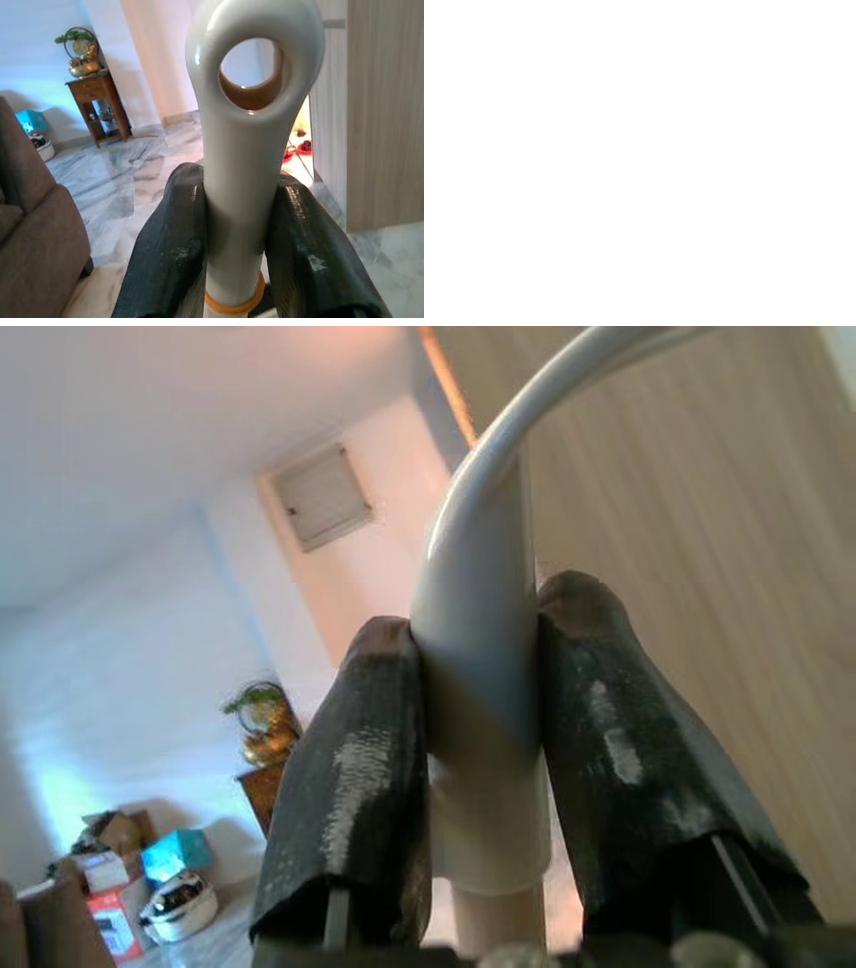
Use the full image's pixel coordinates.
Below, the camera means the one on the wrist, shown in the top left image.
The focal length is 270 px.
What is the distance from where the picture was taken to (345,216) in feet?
3.524

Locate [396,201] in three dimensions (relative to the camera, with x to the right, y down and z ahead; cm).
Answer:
(68.2, 16.3, 101.4)

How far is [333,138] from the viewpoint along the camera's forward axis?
1.045 metres

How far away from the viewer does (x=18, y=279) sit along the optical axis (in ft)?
2.633

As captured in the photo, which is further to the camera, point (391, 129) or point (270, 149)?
point (391, 129)

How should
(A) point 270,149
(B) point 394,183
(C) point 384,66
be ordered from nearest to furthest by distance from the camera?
(A) point 270,149
(C) point 384,66
(B) point 394,183

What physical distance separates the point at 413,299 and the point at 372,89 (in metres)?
0.648

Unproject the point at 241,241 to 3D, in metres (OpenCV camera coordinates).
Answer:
(0.008, 0.024, 0.078)

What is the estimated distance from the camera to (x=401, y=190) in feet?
3.248

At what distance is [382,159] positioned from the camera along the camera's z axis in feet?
3.055

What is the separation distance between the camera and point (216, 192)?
0.070 metres

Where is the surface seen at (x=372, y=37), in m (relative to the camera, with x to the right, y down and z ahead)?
(0.445, -0.340, 0.764)

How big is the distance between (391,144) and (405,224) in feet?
1.275

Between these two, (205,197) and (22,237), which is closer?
(205,197)

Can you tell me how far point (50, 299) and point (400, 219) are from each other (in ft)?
4.308

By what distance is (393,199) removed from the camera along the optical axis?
1011 mm

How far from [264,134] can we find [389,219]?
48.22 inches

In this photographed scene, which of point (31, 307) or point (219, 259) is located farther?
point (31, 307)

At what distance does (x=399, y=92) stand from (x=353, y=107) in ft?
0.457

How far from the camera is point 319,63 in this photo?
0.221 ft

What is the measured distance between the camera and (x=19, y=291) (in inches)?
31.60

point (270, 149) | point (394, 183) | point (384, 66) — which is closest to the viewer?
point (270, 149)

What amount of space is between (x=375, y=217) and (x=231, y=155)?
1193mm
